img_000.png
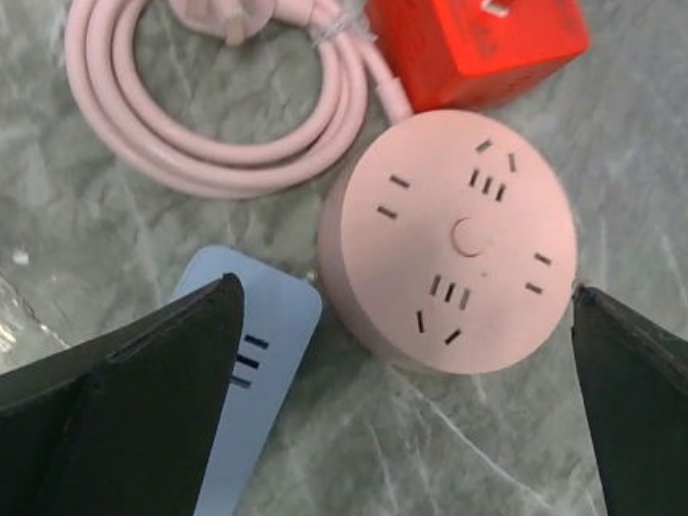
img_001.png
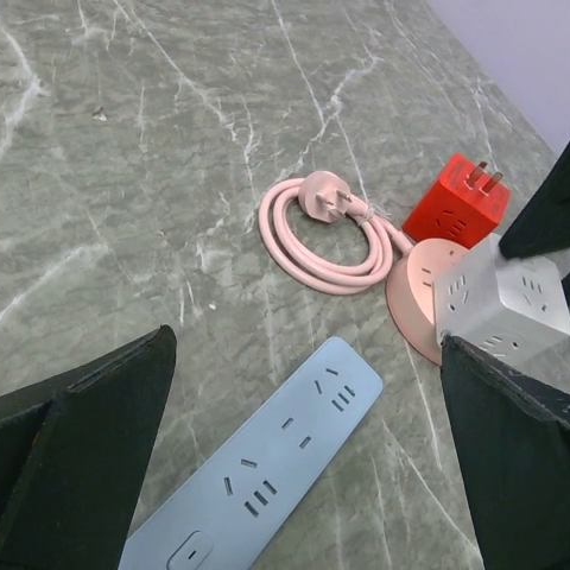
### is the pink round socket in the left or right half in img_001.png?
right

